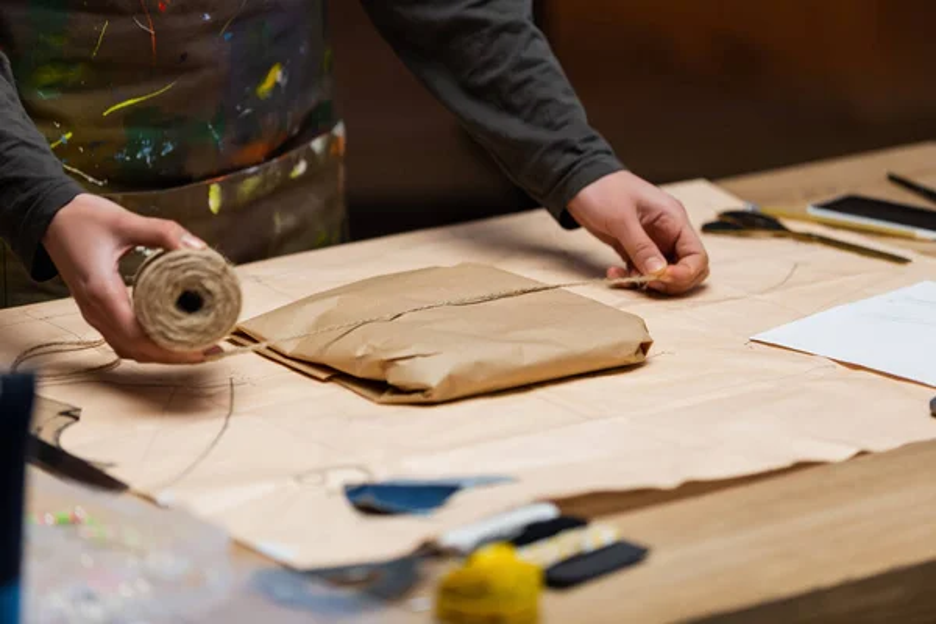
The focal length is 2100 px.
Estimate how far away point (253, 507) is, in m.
1.329
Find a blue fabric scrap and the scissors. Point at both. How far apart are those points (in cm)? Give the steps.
Blue fabric scrap: pixel (412, 493), depth ≈ 133.0 cm
Scissors: pixel (782, 231), depth ≈ 192.3 cm
Difference across the image ≈ 37.4 cm
Depth difference = 192.3 - 133.0 = 59.3 cm
Straight-line distance = √(difference across the image² + depth difference²) = √(37.4² + 59.3²) = 70.1 cm
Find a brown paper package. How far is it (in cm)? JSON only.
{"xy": [448, 336], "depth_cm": 153.9}
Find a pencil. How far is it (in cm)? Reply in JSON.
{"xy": [830, 222], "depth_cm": 197.6}
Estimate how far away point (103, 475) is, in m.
1.366
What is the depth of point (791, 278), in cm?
179.8
